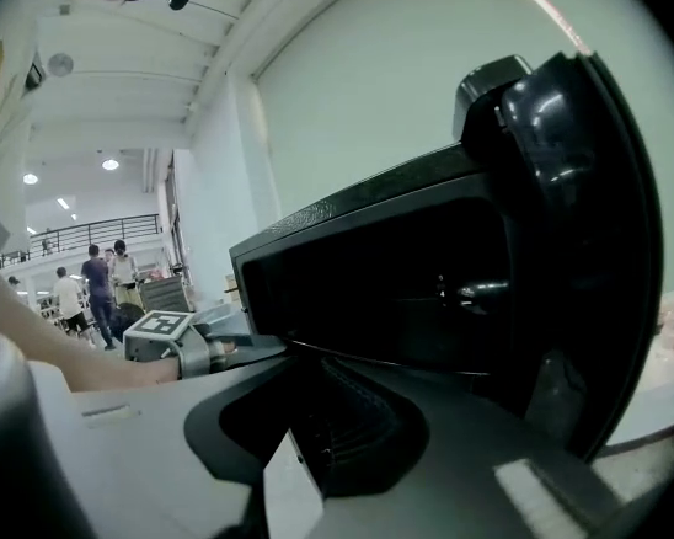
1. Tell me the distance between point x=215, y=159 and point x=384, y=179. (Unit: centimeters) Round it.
163
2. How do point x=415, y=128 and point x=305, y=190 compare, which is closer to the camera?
point x=415, y=128
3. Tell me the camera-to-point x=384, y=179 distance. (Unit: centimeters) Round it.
12
